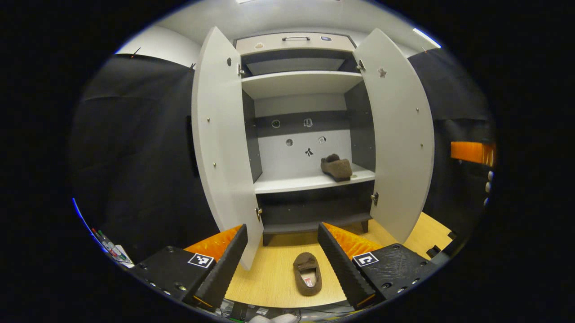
Operator: Estimate the extra distance from the camera to the brown slipper at pixel (336,167) compared with the point at (398,194). [centimetres] Reply in plain English.
Robot: Around 15.3 cm deeper.
Operator: Say the depth of the wooden floor at pixel (274,269). [centimetres] Reply in plain English.
Robot: I'd estimate 40.2 cm.
Operator: Would the point at (206,107) be more than 8.9 cm from the camera in this shot?
Robot: yes
